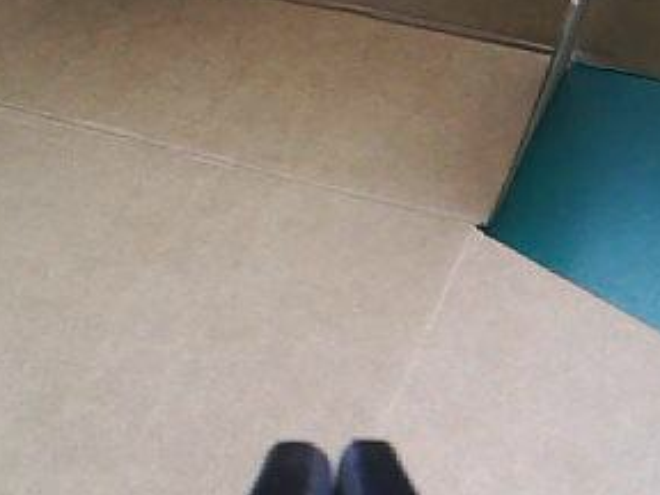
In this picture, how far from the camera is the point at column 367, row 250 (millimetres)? Approximately 357 mm
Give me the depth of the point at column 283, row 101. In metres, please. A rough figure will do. Approximately 0.41 m
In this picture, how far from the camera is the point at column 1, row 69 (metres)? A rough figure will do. Approximately 0.43 m
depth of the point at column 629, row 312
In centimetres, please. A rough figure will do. Approximately 34 cm
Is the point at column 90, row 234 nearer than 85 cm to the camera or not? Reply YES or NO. YES
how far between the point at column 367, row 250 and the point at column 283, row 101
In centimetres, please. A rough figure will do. Approximately 8 cm
